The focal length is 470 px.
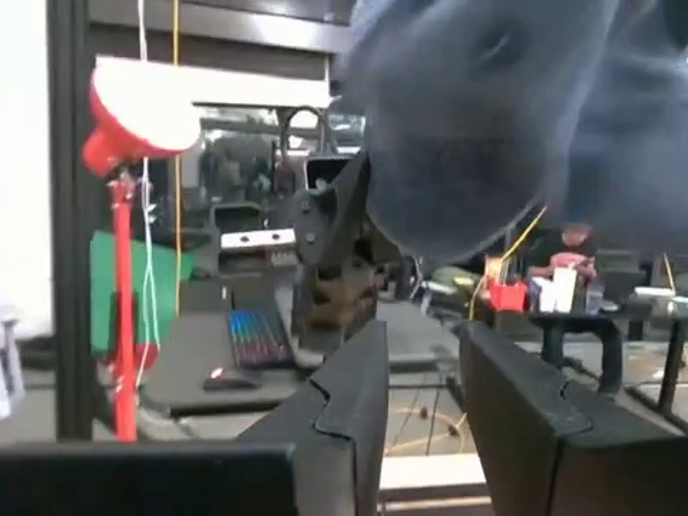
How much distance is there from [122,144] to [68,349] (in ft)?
0.98

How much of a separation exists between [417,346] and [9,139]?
244.2cm

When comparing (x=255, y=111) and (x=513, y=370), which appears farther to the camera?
(x=255, y=111)

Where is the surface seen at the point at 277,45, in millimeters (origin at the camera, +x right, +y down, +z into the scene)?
(-585, -1910, 4203)

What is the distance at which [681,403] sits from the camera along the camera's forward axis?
3.05 m

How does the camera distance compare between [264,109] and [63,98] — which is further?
[264,109]

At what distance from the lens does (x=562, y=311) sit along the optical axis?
246.8 centimetres

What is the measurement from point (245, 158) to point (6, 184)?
1.98 metres

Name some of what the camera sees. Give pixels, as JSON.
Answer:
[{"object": "hat", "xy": [548, 115]}]

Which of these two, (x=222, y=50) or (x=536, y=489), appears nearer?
(x=536, y=489)

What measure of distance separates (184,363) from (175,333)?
0.26 m

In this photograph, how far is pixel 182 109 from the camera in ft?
1.98

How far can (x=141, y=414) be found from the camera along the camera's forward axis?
1.03 m

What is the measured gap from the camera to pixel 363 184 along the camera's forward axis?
28.0 centimetres

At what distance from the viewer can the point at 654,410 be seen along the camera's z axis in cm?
301.6

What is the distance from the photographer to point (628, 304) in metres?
2.53

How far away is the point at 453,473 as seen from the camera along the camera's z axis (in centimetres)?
89.9

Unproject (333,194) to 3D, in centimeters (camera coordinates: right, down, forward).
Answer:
(-0.6, -4.2, 30.9)
